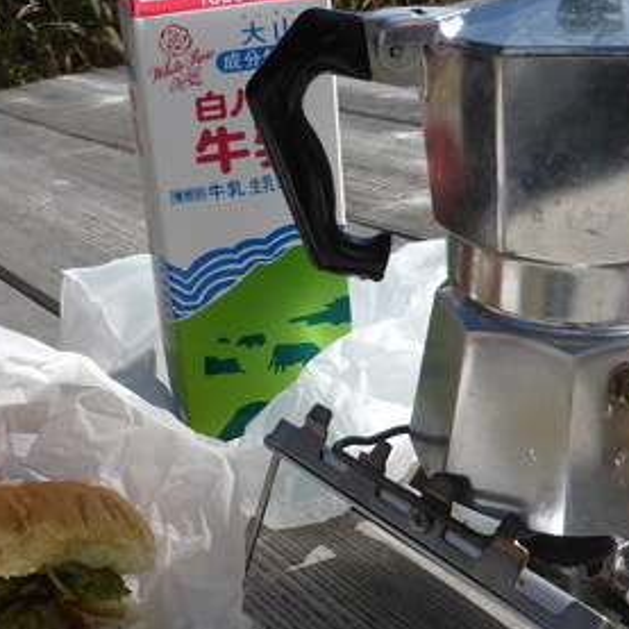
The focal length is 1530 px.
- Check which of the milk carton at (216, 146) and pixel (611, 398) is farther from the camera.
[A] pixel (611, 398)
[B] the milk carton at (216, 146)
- B
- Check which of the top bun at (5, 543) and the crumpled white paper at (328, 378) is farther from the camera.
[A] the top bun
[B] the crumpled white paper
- B
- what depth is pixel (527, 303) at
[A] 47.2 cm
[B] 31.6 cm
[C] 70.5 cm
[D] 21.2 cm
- A
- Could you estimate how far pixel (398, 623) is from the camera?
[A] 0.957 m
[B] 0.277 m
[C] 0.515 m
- C
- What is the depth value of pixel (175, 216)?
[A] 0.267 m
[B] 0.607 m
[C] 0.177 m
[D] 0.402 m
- B
